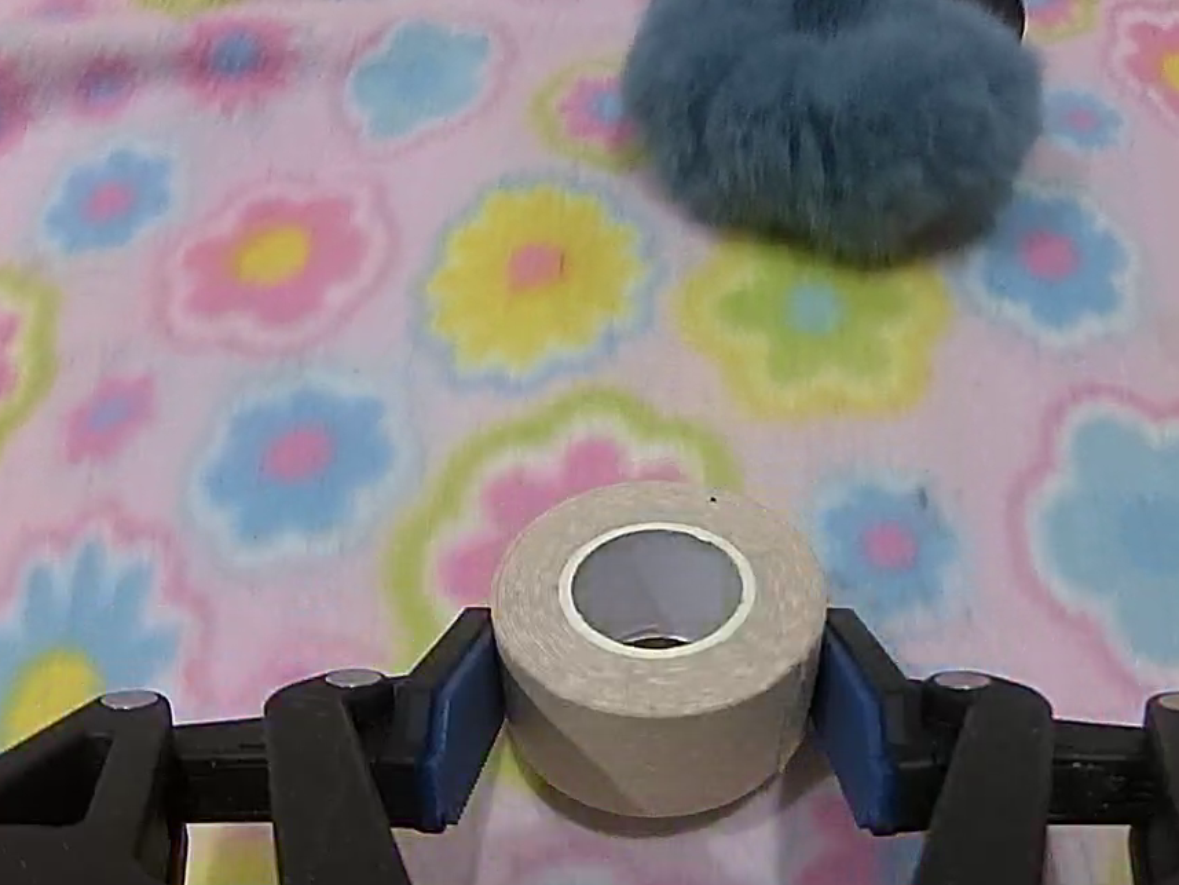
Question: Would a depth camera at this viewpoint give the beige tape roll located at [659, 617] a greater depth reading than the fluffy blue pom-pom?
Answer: No.

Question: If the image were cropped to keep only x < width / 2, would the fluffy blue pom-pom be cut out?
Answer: Yes.

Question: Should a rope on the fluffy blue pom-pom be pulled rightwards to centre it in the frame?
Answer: No.

